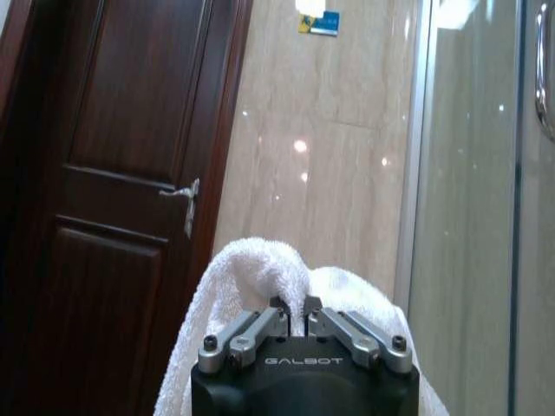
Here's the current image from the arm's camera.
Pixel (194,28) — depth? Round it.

101 cm

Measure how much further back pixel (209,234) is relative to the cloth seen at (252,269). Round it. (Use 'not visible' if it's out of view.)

56 cm

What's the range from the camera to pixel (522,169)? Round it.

38 cm

